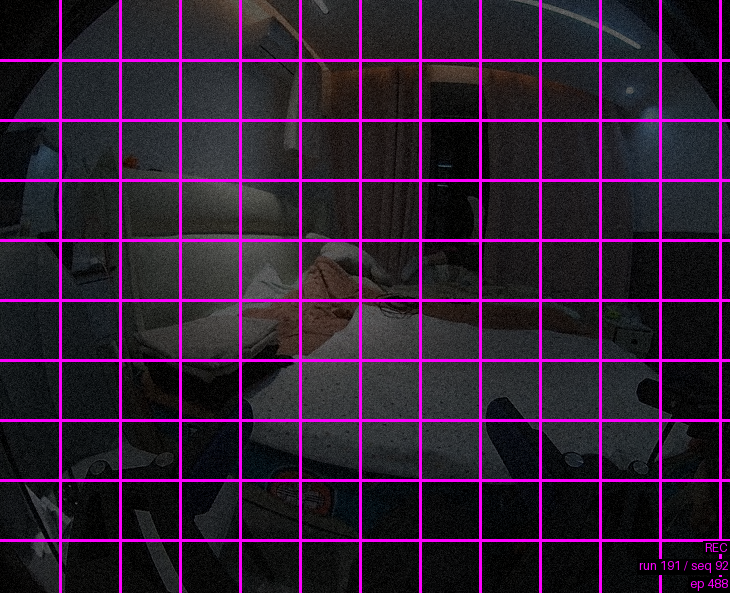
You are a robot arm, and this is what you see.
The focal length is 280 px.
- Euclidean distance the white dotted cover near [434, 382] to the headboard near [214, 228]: 107 centimetres
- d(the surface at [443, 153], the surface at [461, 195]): 78 centimetres
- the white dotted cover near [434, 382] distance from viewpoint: 67 centimetres
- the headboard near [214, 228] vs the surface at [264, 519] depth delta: 43 centimetres
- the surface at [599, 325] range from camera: 151 centimetres
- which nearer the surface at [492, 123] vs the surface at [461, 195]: The surface at [492, 123]
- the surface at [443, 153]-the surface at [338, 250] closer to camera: The surface at [338, 250]
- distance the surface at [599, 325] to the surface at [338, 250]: 189 centimetres
